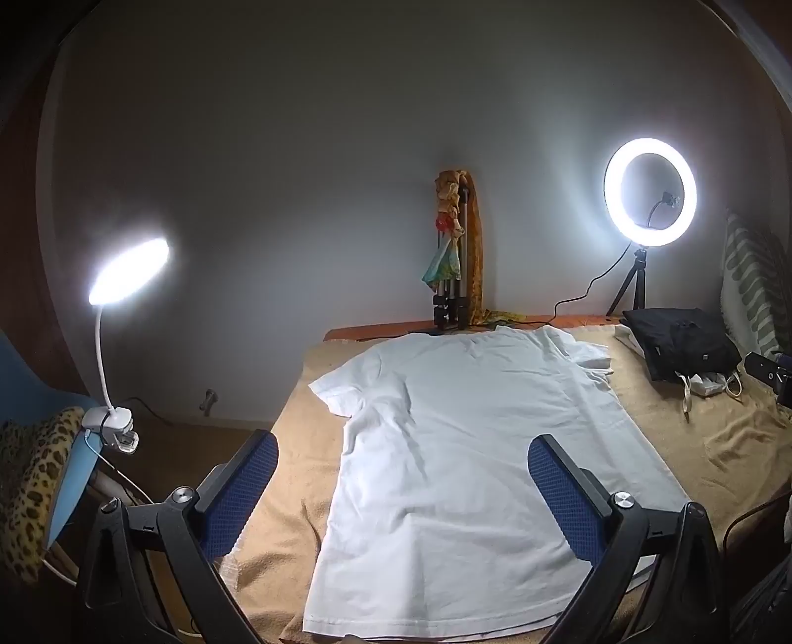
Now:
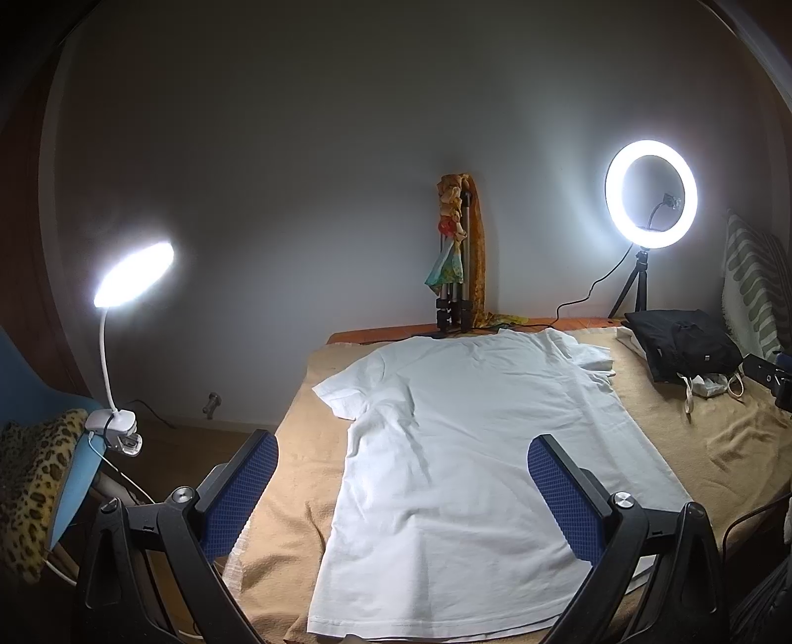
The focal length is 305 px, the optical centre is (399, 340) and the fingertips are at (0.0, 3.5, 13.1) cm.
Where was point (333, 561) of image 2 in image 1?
[329, 559]
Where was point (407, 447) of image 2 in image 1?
[403, 445]
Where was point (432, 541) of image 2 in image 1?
[428, 539]
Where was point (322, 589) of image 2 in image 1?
[318, 587]
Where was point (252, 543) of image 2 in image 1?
[248, 541]
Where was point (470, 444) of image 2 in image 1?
[468, 442]
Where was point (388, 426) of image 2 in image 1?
[384, 424]
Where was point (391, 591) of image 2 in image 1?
[388, 590]
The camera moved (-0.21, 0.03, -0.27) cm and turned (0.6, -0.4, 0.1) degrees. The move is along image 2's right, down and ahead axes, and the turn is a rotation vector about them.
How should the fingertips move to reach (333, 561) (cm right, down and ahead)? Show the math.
In image 1: (329, 559)
Lens distortion: too large to triangulate
Depth by eye ≈ 22.5 cm
Right of the camera ≈ -6.1 cm
Down from the camera ≈ 20.6 cm
Offset = (right, down, depth) − fingertips = (-6.1, 20.6, 22.5) − (0.0, 3.5, 13.1) = (-6.1, 17.1, 9.4) cm
Between the fingers? no
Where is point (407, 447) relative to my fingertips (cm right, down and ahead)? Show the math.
In image 1: (403, 445)
Lens distortion: small
Without the rotation = (403, 445) rotated by (-0.6, 0.4, -0.1) degrees = (405, 449)
Shift in x = 405 − 407 = -2 px, too small to triangulate
Depth by eye ≈ 35.1 cm
Right of the camera ≈ 1.0 cm
Down from the camera ≈ 12.9 cm
Offset = (right, down, depth) − fingertips = (1.0, 12.9, 35.1) − (0.0, 3.5, 13.1) = (1.0, 9.4, 22.0) cm
Between the fingers? no
